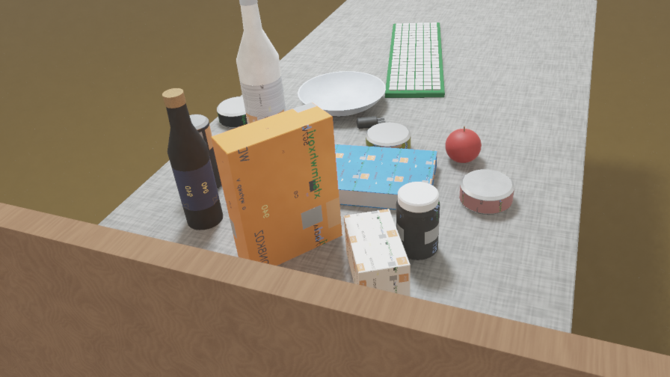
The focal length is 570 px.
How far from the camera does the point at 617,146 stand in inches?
90.10

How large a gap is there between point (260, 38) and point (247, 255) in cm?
39.4

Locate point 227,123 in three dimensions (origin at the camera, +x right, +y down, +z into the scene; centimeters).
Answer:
(-22.4, -13.5, 119.3)

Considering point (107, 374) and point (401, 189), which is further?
point (401, 189)

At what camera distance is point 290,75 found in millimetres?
1401

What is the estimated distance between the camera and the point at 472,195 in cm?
89.8

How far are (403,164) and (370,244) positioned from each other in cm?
26.1

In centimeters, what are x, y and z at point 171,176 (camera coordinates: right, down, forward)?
(-30.5, -2.2, 106.5)

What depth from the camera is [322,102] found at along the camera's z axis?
1.258m

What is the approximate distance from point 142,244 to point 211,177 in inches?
22.32

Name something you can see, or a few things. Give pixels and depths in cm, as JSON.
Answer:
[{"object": "jar", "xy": [418, 219], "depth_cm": 78.3}, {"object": "box", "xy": [377, 252], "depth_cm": 74.8}, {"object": "can", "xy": [486, 191], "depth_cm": 90.0}, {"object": "bottle", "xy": [258, 68], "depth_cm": 99.2}]

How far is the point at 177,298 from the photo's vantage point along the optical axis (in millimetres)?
334

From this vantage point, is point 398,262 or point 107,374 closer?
point 107,374

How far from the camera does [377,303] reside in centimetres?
28.7

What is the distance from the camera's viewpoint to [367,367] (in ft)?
0.994

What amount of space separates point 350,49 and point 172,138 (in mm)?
776

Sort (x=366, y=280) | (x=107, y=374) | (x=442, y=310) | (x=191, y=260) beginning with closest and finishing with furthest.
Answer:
(x=442, y=310) < (x=191, y=260) < (x=107, y=374) < (x=366, y=280)

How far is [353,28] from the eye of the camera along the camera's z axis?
5.368ft
